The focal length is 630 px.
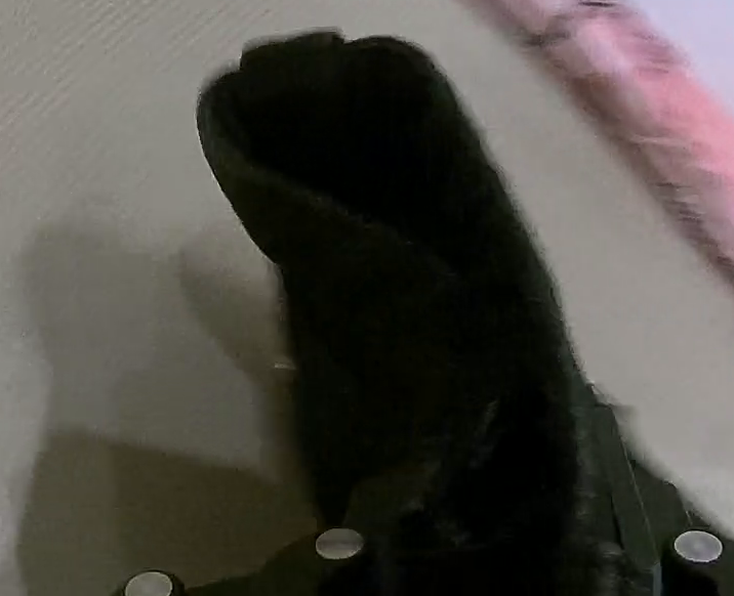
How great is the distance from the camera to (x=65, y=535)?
7.20 inches

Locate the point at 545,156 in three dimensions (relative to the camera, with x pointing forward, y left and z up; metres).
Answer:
(0.439, -0.128, 0.104)

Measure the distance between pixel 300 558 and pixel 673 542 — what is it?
49mm

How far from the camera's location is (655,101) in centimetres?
47.8

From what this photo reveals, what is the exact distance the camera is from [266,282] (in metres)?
0.271

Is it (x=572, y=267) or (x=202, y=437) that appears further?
(x=572, y=267)

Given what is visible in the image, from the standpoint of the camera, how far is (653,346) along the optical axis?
1.437ft

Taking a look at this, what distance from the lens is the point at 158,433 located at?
0.713ft

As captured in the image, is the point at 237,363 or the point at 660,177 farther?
the point at 660,177

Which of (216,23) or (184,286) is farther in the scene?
(216,23)

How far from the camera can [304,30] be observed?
1.116ft

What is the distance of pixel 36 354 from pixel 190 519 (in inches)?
3.06

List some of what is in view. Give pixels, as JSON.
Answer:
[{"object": "pants", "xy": [400, 285]}]

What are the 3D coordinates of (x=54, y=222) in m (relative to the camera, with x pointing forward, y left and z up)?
(0.219, 0.121, 0.026)

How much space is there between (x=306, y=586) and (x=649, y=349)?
0.416 m

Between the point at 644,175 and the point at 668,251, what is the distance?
7.8cm

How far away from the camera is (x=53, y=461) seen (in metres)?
0.191

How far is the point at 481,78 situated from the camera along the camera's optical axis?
42.5cm
